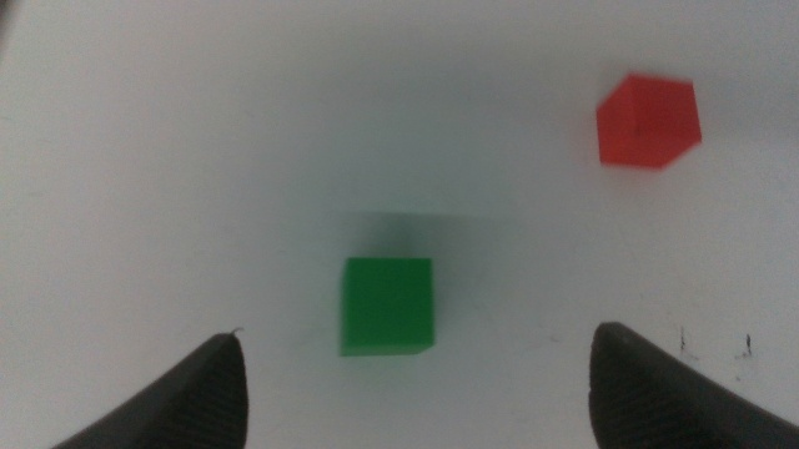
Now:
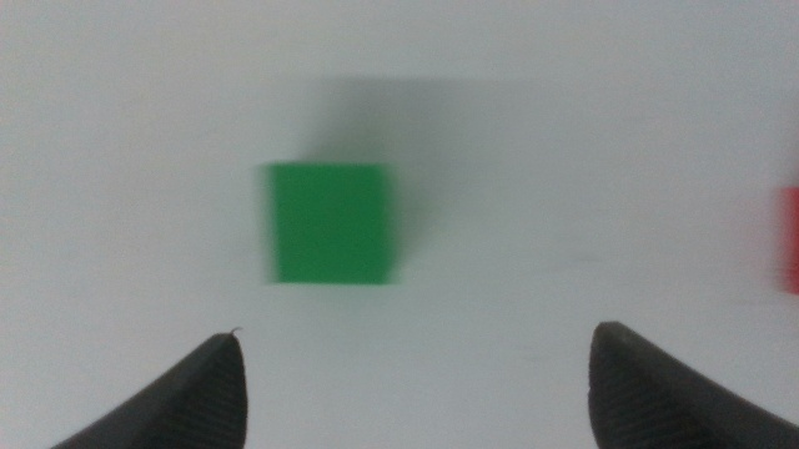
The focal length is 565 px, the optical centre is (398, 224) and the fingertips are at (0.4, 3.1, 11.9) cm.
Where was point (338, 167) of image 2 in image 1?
[396, 260]
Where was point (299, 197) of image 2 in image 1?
[366, 281]
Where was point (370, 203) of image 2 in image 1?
[418, 284]
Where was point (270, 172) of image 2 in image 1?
[346, 264]
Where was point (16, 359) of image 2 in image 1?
out of view
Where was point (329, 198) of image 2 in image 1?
[389, 281]
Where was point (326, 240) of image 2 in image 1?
[386, 312]
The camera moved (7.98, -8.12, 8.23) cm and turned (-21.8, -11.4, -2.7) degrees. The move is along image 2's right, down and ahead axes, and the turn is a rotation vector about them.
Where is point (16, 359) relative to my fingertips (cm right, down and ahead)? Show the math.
Match in image 1: out of view, so can't triangulate
Estimated depth ~ 28.3 cm
Right of the camera = (x - centre x) * depth / focal length = (16 - 398) * 28.3 / 565 = -19.1 cm
Down from the camera = (y - centre y) * depth / focal length = (359 - 224) * 28.3 / 565 = 6.8 cm
From the fingertips = (right, down, depth) - fingertips = (-19.1, 6.8, 28.3) - (0.4, 3.1, 11.9) = (-19.5, 3.7, 16.4) cm
Would the fingertips close on that exact spot? no
